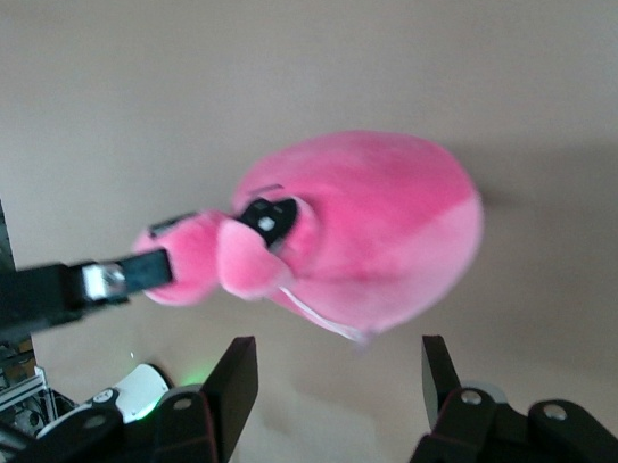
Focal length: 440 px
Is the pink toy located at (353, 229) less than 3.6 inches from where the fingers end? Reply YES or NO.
NO
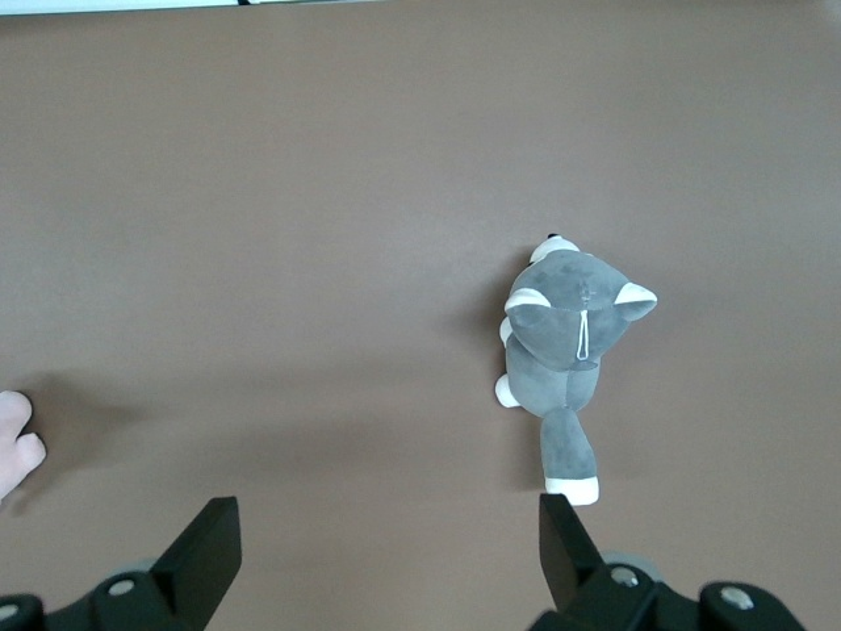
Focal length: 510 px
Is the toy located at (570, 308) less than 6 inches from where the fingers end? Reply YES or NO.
NO
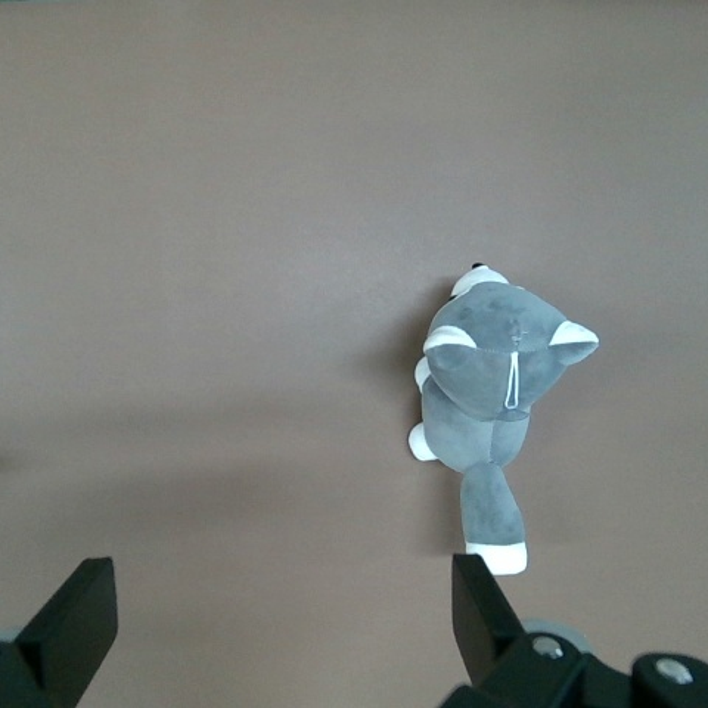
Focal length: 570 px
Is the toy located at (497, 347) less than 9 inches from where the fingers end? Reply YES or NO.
NO
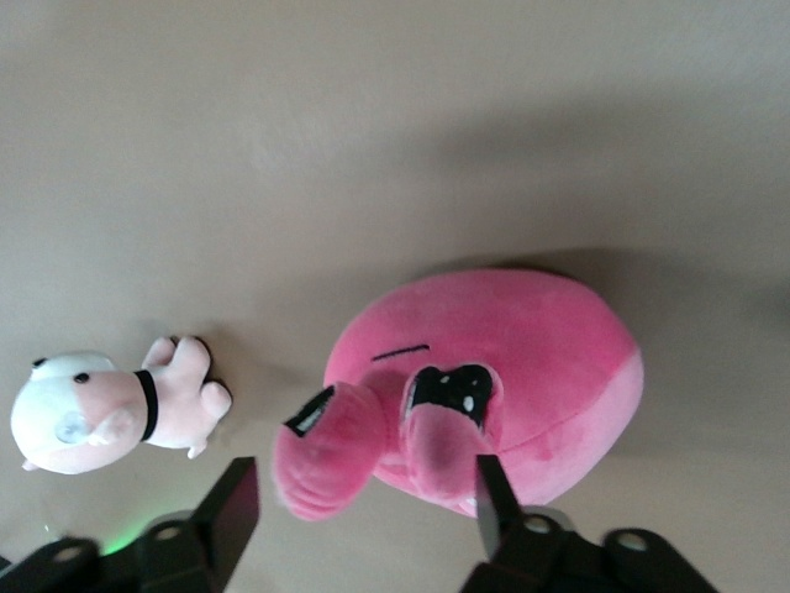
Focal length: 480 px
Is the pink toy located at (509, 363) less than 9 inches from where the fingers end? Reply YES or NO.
YES
